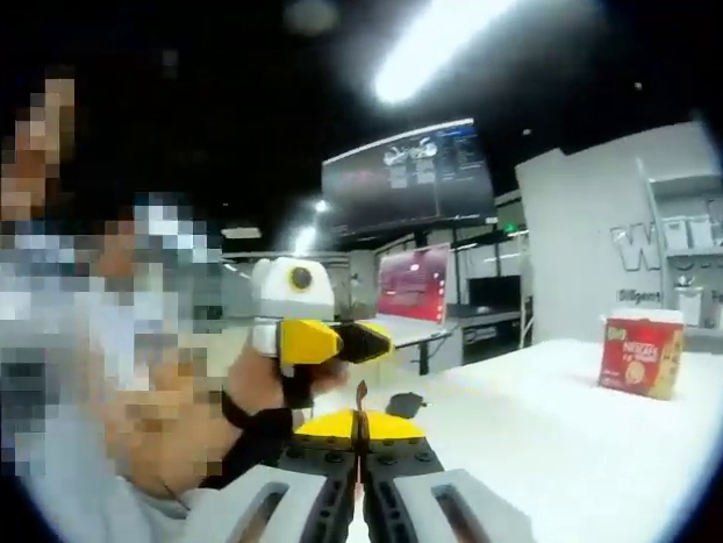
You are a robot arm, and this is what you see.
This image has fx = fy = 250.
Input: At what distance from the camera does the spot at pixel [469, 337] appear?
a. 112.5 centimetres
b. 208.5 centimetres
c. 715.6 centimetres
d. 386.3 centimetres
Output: b.
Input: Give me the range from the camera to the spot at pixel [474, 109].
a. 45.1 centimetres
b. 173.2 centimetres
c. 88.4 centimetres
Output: b.
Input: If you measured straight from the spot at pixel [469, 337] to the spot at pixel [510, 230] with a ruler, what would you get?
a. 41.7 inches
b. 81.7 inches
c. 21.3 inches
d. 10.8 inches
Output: b.
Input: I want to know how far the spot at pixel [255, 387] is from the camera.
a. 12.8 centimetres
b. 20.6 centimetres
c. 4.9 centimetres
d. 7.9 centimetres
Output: b.
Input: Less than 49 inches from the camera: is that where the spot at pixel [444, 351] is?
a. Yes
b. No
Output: b.
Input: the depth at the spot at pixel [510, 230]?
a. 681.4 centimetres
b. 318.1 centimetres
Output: b.
